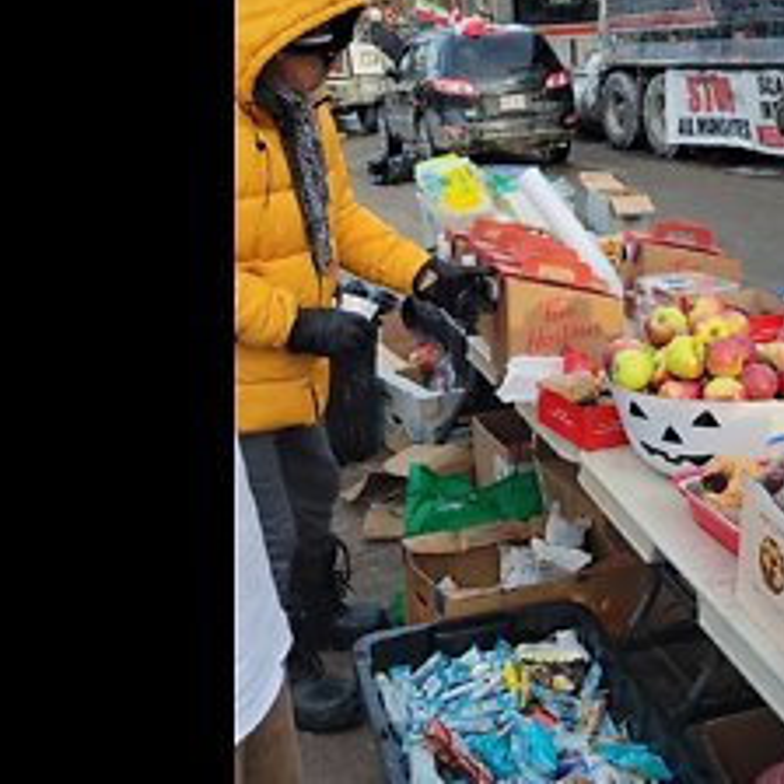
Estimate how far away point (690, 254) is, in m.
3.576
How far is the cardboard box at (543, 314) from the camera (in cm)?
300.6
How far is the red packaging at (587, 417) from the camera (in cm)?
255.7
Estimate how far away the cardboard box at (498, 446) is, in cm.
385.7
